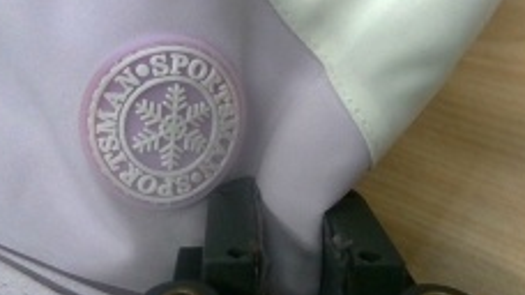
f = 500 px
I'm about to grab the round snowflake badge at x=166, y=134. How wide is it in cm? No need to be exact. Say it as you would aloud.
three centimetres
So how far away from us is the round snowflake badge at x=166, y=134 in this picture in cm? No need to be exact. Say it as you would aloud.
nine centimetres
